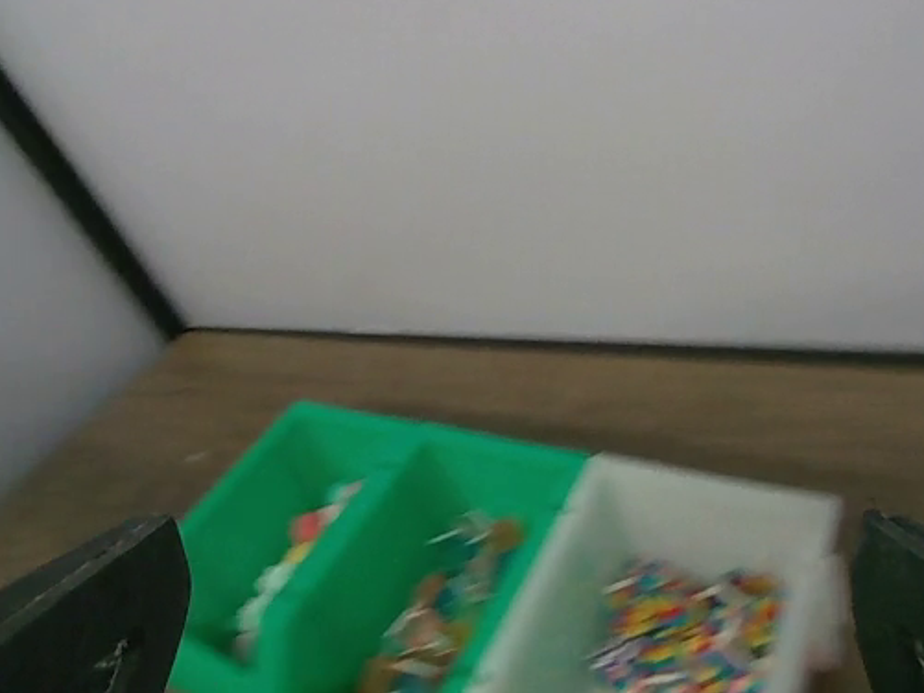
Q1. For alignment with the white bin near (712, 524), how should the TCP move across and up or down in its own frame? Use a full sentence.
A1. To center the white bin near (712, 524) on the tool axis, the gripper moves 9.6 cm right and 17.5 cm down.

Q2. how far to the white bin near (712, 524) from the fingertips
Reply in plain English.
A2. Straight-line range from the fingertips to the white bin: 28.2 cm.

